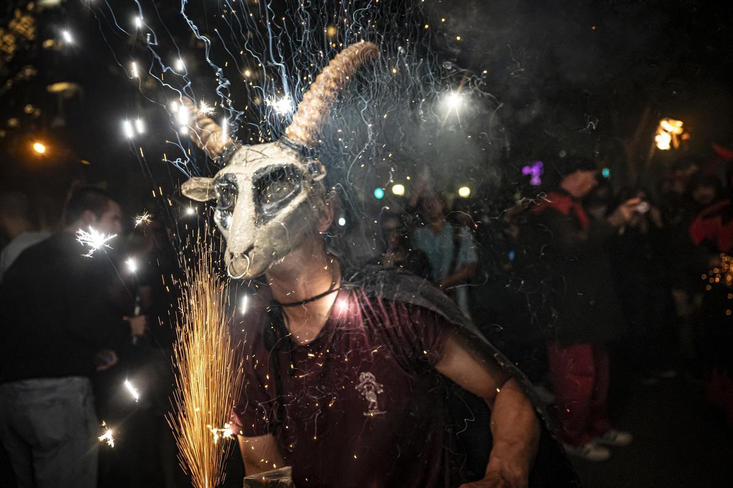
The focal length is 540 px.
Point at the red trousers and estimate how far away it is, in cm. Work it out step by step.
Position in the image: (579, 391)
Opposite edges: (576, 344), (584, 443)
Span in the image = sqrt((584 - 576)**2 + (443 - 344)**2) = 99 px
Physical span ~ 56.4 cm
Depth = focal length * physical span / span in the image = 540 * 56.4 / 99 = 307.6 cm
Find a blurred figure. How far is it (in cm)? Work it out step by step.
Position in the image: (579, 310)
Opposite edges: (573, 160), (589, 459)
Span in the image = sqrt((589 - 573)**2 + (459 - 160)**2) = 299 px
Physical span ~ 169.5 cm
Depth = focal length * physical span / span in the image = 540 * 169.5 / 299 = 306.1 cm
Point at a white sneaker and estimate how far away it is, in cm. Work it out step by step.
Position in the image: (587, 451)
Opposite edges: (562, 446), (609, 455)
Span in the image = sqrt((609 - 562)**2 + (455 - 446)**2) = 48 px
Physical span ~ 27.3 cm
Depth = focal length * physical span / span in the image = 540 * 27.3 / 48 = 307.1 cm
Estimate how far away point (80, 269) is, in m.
3.400
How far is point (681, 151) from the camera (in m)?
3.086
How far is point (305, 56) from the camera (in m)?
3.189
